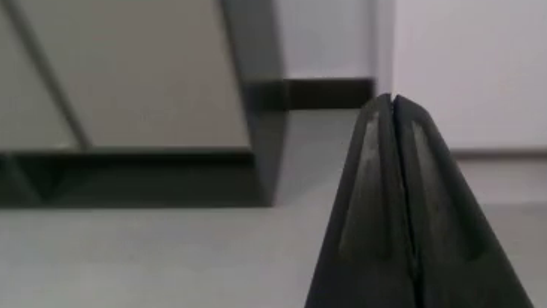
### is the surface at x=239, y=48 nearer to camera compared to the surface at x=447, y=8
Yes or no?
no

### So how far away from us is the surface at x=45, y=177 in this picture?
It's about 82.7cm away.

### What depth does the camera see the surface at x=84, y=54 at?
That's 60.7cm.

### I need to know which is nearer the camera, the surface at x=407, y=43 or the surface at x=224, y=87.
the surface at x=407, y=43

